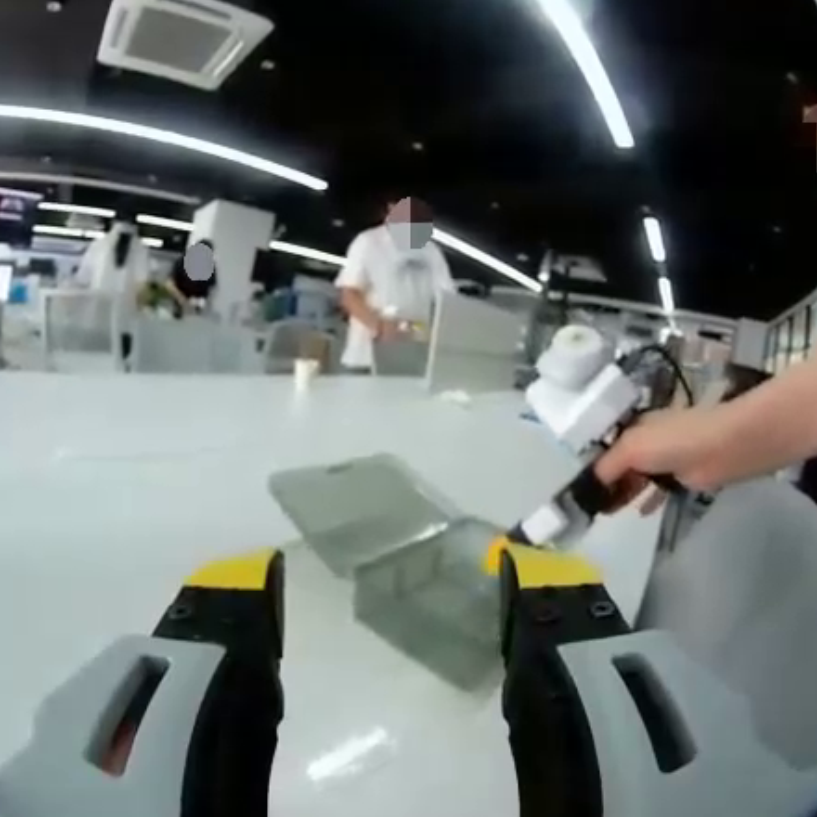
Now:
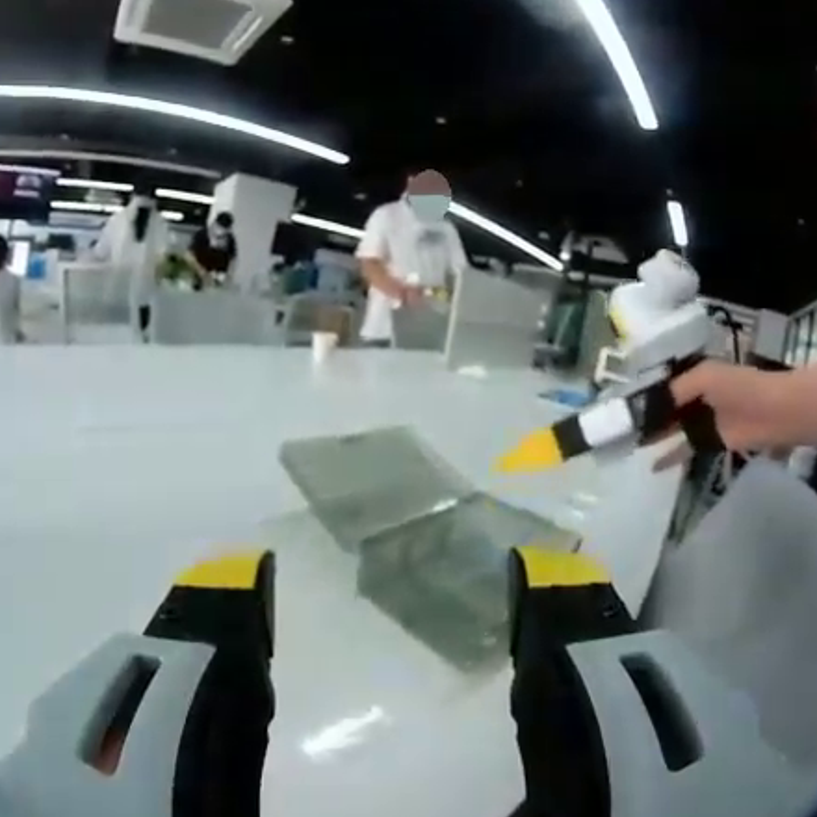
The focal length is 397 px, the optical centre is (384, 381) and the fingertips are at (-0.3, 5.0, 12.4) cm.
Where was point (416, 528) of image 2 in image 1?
[409, 554]
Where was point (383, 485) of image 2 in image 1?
[373, 513]
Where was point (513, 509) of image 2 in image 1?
[503, 532]
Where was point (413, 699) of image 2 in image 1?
[414, 720]
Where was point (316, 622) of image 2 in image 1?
[314, 648]
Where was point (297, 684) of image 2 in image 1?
[300, 708]
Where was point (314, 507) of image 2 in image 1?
[306, 537]
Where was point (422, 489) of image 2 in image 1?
[412, 515]
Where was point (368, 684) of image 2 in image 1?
[370, 705]
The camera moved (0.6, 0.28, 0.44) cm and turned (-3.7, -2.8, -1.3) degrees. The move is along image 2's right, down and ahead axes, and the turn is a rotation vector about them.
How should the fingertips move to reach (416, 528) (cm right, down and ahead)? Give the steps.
Match in image 1: (409, 554)
Lens distortion: small
With the camera's turn undone = (409, 554) rotated by (3.7, 2.8, 1.3) degrees = (424, 526)
Parallax in x = 424 - 416 = 8 px, too small to triangulate
Depth by eye ≈ 30.7 cm
Right of the camera ≈ 2.6 cm
Down from the camera ≈ 11.9 cm
From the fingertips = (right, down, depth) - fingertips = (2.6, 11.9, 30.7) - (-0.3, 5.0, 12.4) = (2.9, 6.9, 18.3) cm
Between the fingers? no
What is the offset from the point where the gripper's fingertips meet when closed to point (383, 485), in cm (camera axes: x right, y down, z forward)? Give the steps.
Match in image 1: (373, 513)
Lens distortion: small
With the camera's turn undone = (373, 513) rotated by (3.7, 2.8, 1.3) degrees = (390, 485)
Parallax in x = 390 - 383 = 7 px, too small to triangulate
Depth by eye ≈ 35.7 cm
Right of the camera ≈ -0.1 cm
Down from the camera ≈ 9.6 cm
From the fingertips = (right, down, depth) - fingertips = (-0.1, 9.6, 35.7) - (-0.3, 5.0, 12.4) = (0.2, 4.6, 23.3) cm
Between the fingers? no
